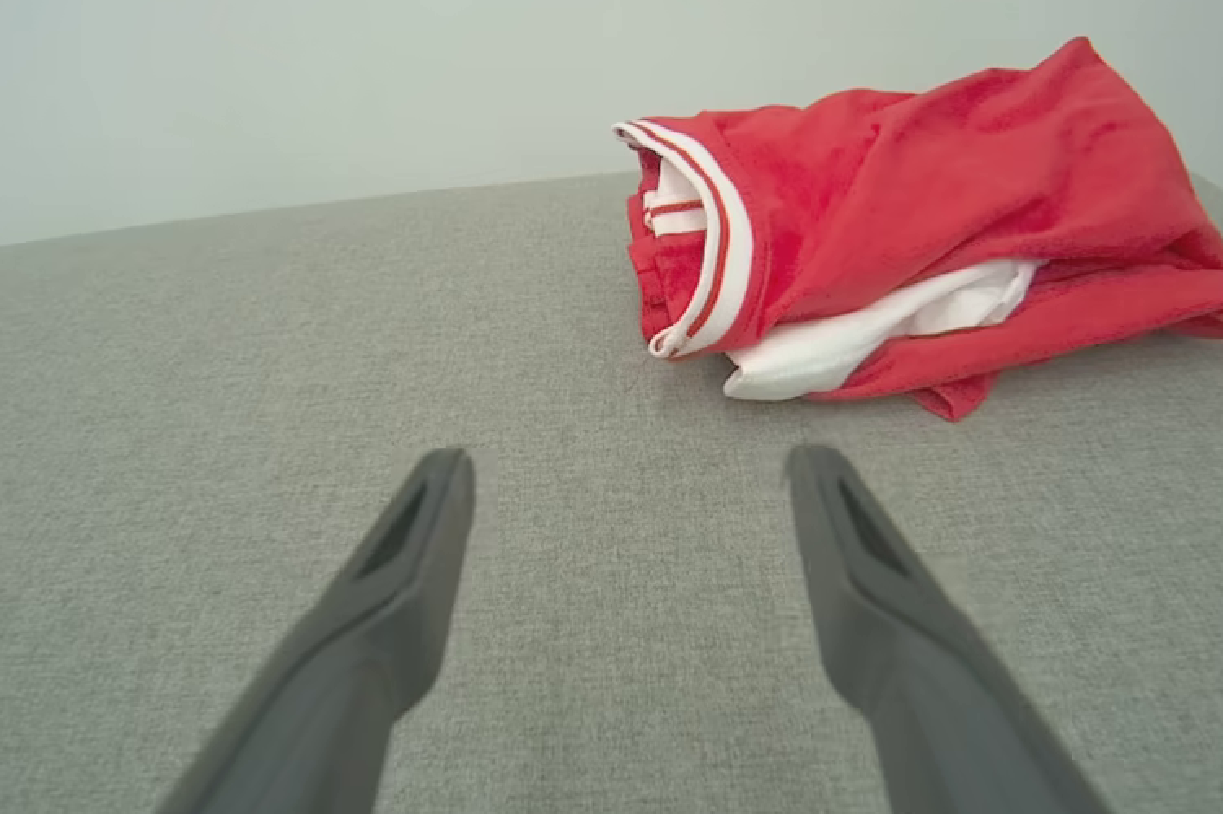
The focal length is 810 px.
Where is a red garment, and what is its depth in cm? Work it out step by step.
Pixel: (852, 194)
Edges: (643, 297), (1194, 196)
Size in pixels = √((1194 - 643)² + (297 - 196)²) = 560 px
Actual size ≈ 18.4 cm
Depth = focal length × actual size / size in pixels = 810 × 18.4 / 560 = 26.6 cm
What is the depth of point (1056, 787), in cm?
6.2
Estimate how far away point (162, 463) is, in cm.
28.4
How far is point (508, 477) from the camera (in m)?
0.26
